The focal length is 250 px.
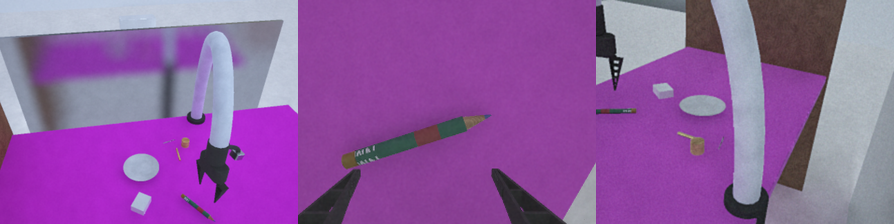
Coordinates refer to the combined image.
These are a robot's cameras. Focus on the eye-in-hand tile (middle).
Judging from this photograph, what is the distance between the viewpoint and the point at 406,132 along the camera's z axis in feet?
0.757

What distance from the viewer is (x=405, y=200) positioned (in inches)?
10.23

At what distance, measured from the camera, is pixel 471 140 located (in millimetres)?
241

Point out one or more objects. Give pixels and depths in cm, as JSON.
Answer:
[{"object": "marker", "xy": [410, 140], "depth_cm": 21.9}]

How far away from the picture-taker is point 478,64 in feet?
0.702

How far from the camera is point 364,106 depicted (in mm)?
216

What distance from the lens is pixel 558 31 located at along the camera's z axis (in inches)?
8.33

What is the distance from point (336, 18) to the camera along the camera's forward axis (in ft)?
0.611
